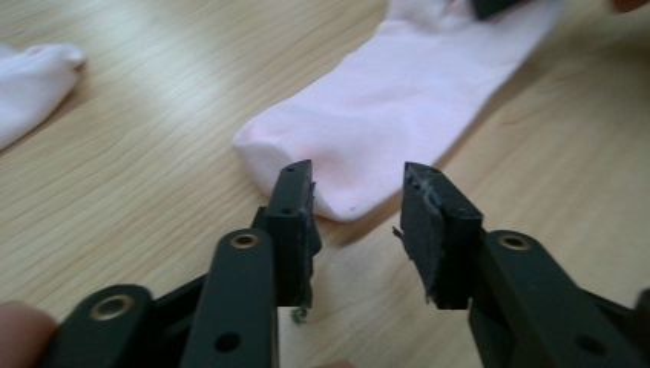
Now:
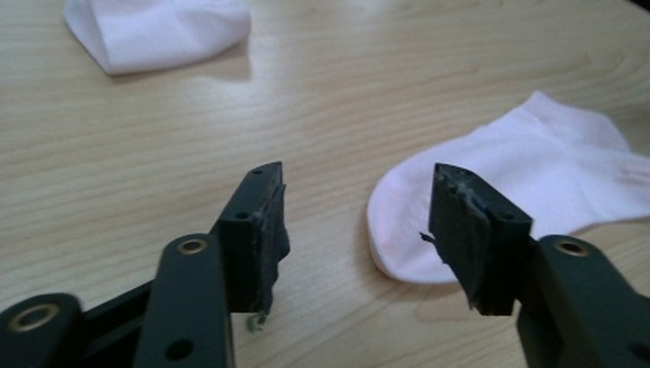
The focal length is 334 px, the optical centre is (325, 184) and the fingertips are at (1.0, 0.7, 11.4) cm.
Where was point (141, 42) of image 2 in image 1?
out of view
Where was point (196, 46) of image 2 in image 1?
[20, 117]
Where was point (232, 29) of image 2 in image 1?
[53, 82]
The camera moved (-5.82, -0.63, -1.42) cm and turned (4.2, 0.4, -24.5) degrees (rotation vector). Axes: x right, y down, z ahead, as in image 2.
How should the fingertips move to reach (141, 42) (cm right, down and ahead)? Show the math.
Match in image 1: out of view, so can't triangulate
Estimated depth ≈ 17.2 cm
Right of the camera ≈ -9.6 cm
Down from the camera ≈ -7.4 cm
From the fingertips = (right, down, depth) - fingertips = (-9.6, -7.4, 17.2) - (1.0, 0.7, 11.4) = (-10.6, -8.1, 5.8) cm
Between the fingers? no
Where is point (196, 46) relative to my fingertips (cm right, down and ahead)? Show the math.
Match in image 1: (20, 117)
Lens distortion: small
Without the rotation = (20, 117) rotated by (-4.2, -0.4, 24.5) degrees = (73, 23)
Shift in x = 73 - 196 = -123 px
Pixels from centre = 73 - 325 = -252 px
Depth = (focal length × move right - pixels from centre × move ahead) / shift = (334 × (-5.82) - (-252) × (-1.42)) / (-123) = (-1943.88 - 357.84) / (-123) = -2301.72 / (-123) = 18.7 cm
Right of the camera = (x - centre x) × depth / focal length = (196 - 325) × 18.7 / 334 = -7.2 cm
Down from the camera = (y - centre y) × depth / focal length = (46 - 184) × 18.7 / 334 = -7.7 cm
From the fingertips = (right, down, depth) - fingertips = (-7.2, -7.7, 18.7) - (1.0, 0.7, 11.4) = (-8.2, -8.4, 7.3) cm
Between the fingers? no
